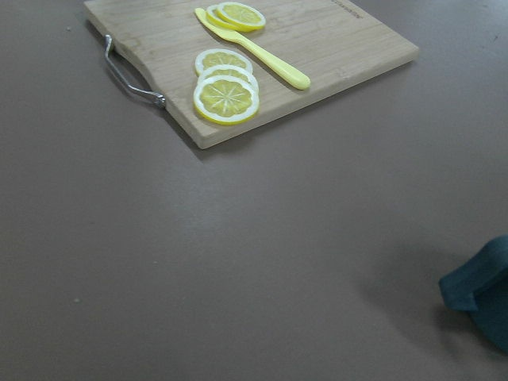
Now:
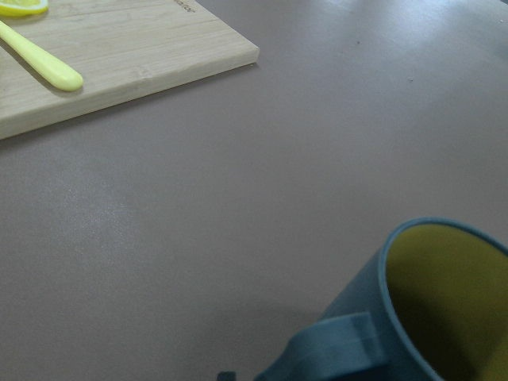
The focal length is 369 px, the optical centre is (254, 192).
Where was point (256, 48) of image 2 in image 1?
[417, 49]
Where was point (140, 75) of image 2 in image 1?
[342, 76]
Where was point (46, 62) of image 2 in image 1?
[284, 68]
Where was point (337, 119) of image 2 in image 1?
[490, 109]
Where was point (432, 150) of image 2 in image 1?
out of view
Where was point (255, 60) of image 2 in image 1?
[414, 58]
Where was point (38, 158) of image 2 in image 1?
[289, 138]
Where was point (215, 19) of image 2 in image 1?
[379, 23]
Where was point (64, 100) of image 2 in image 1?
[300, 96]
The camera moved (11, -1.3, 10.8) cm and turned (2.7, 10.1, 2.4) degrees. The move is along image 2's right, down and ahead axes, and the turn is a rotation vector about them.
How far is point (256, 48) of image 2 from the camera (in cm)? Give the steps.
Same point in image 1: (417, 49)
Lens distortion: small
Without the rotation = (417, 49) rotated by (-2.7, -10.1, -2.4) degrees = (337, 71)
Parallax in x = 337 - 256 = 81 px
Pixels from centre = 337 - 254 = 83 px
Depth = (focal length * move right - pixels from centre * move ahead) / parallax = (369 * 11 - 83 * 10.8) / 81 = (4059 - 896.4) / 81 = 3162.6 / 81 = 39.0 cm
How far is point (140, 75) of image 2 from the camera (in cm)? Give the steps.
Same point in image 1: (342, 76)
Lens distortion: small
Without the rotation = (342, 76) rotated by (-2.7, -10.1, -2.4) degrees = (270, 95)
Parallax in x = 270 - 140 = 130 px
Pixels from centre = 270 - 254 = 16 px
Depth = (focal length * move right - pixels from centre * move ahead) / parallax = (369 * 11 - 16 * 10.8) / 130 = (4059 - 172.8) / 130 = 3886.2 / 130 = 29.9 cm
